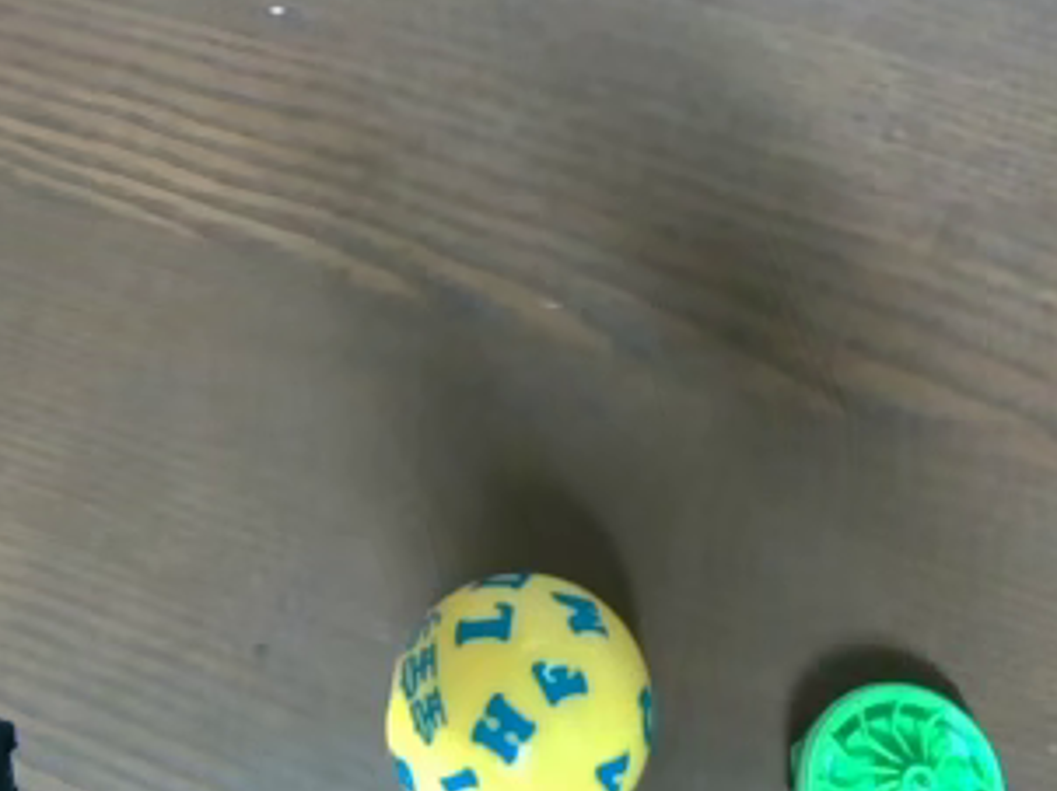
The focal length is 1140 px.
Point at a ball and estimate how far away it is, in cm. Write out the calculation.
Location: (519, 715)
Edge pixels: (386, 714), (652, 714)
Apparent span = 652 − 386 = 266 px
Actual span ≈ 6.2 cm
Depth = focal length × actual span / apparent span = 1140 × 6.2 / 266 = 26.6 cm
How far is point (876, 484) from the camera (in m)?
0.342
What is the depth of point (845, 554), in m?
0.333
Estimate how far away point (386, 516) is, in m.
0.333
